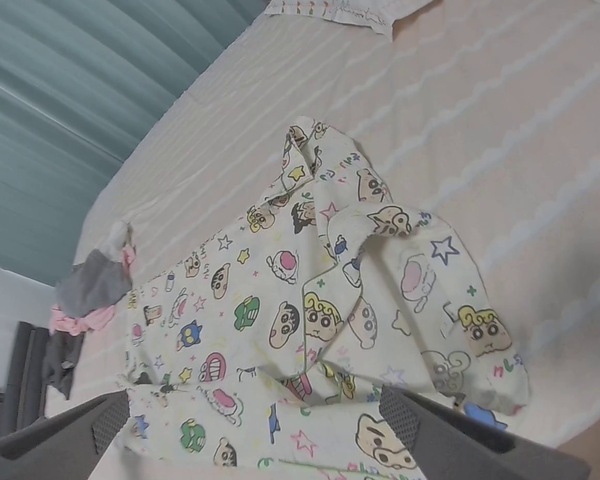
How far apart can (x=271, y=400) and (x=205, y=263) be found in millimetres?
256

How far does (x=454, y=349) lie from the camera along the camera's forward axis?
7.49 inches

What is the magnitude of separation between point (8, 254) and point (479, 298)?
9.452ft

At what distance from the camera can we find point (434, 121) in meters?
0.292

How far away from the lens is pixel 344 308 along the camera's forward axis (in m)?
0.246

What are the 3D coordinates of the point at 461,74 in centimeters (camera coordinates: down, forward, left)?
(-21.0, 29.6, -21.3)

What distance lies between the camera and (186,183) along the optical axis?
0.591 metres

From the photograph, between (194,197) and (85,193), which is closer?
(194,197)

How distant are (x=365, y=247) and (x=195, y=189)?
1.385 ft

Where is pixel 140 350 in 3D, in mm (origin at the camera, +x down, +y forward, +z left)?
(199, 397, 281)

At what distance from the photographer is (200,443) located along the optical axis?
0.843ft

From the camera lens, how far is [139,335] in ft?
1.406

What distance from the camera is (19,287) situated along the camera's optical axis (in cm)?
159.4

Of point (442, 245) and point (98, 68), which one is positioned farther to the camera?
point (98, 68)

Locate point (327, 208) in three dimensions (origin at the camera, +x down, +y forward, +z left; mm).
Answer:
(-34, 293, -30)

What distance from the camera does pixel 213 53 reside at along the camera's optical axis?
49.31 inches

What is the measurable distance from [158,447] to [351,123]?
0.530 metres

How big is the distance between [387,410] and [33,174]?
2144mm

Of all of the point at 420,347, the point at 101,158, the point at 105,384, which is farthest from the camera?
the point at 101,158

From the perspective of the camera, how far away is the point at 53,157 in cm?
120.7

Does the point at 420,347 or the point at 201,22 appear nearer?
the point at 420,347

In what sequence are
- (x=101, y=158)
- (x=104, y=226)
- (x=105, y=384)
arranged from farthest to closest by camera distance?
(x=101, y=158), (x=104, y=226), (x=105, y=384)

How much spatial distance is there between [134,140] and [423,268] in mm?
1741
